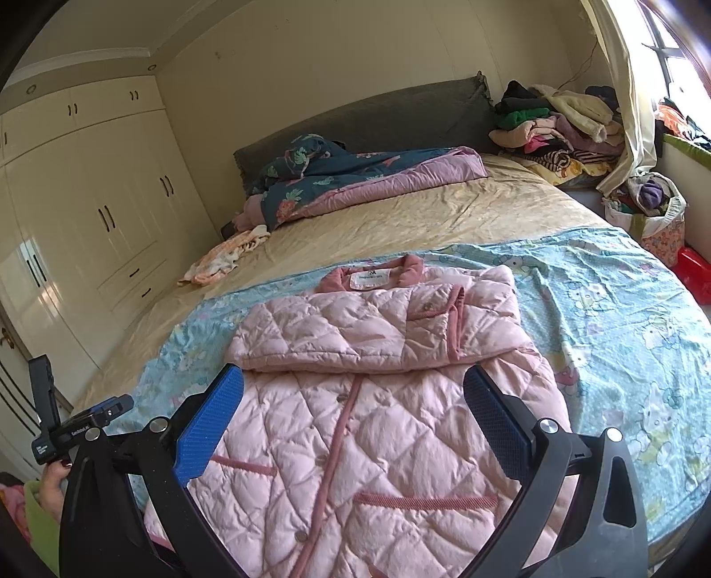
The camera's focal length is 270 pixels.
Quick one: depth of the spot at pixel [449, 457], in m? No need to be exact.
~0.2 m.
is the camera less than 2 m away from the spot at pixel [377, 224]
Yep.
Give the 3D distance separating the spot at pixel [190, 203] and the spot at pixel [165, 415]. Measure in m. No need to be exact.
~2.7 m.
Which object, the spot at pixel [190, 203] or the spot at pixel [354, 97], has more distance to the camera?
The spot at pixel [190, 203].
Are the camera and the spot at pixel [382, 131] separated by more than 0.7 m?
Yep.
